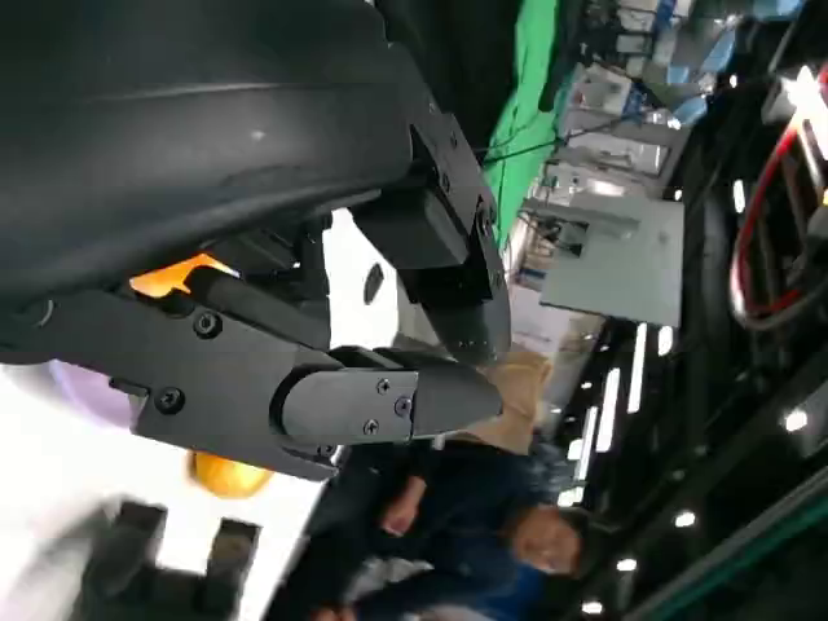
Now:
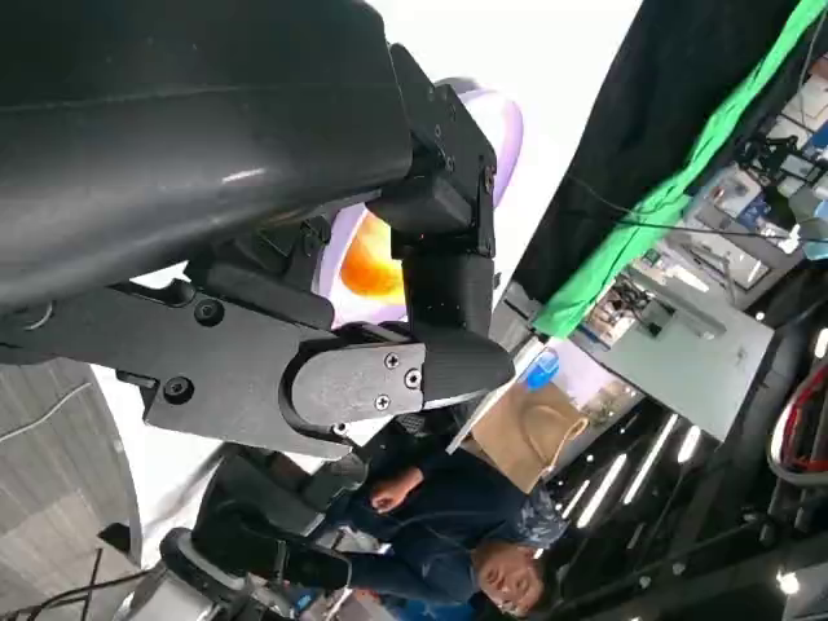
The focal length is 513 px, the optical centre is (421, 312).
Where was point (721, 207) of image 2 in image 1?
[603, 110]
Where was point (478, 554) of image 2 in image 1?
[506, 532]
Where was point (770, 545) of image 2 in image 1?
[769, 392]
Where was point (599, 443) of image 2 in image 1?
[589, 368]
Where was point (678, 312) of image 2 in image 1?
[591, 225]
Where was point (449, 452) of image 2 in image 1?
[438, 447]
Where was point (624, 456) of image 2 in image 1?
[615, 370]
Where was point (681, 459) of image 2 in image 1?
[663, 352]
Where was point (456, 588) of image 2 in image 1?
[500, 572]
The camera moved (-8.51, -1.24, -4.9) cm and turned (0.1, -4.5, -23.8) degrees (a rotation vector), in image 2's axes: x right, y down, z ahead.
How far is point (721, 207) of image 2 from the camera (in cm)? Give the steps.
In image 1: (603, 110)
Lens distortion: small
Corrected for the turn = (603, 110) rotated by (-0.1, 4.5, 23.8) degrees = (718, 206)
Shift in x = 718 − 721 = -3 px, too small to triangulate
Estimated depth ≈ 626.2 cm
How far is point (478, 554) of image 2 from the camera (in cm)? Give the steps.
In image 1: (506, 532)
Lens distortion: small
Corrected for the turn = (506, 532) rotated by (-0.1, 4.5, 23.8) degrees = (449, 559)
Shift in x = 449 − 478 = -29 px
Pixels from centre = 449 − 421 = 28 px
Depth = (focal length × move right − pixels from centre × move ahead) ÷ shift = (513 × (-8.51) − 28 × (-4.9)) ÷ (-29) = (-4365.63 − (-137.2)) ÷ (-29) = -4228.43 ÷ (-29) = 145.8 cm
